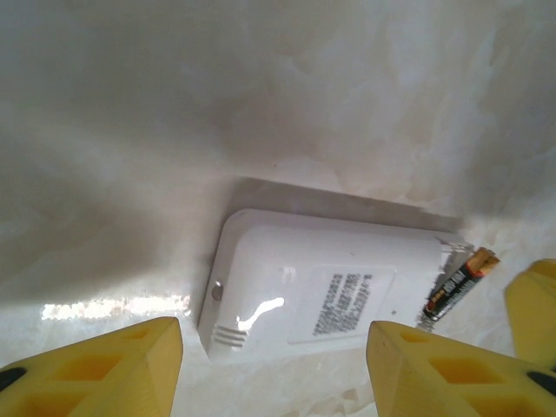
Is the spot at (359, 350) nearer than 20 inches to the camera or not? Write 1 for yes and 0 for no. 1
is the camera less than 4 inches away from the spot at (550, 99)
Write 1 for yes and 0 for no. 0
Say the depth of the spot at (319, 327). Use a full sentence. In camera coordinates, the spot at (319, 327) has a depth of 4.9 inches.
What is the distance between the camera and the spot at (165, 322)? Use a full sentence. From the lens, the spot at (165, 322) is about 3.4 inches away.
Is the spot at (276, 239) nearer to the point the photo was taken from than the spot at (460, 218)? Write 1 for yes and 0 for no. 1
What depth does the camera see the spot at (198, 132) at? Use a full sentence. The distance between the lens and the spot at (198, 132) is 3.9 inches.
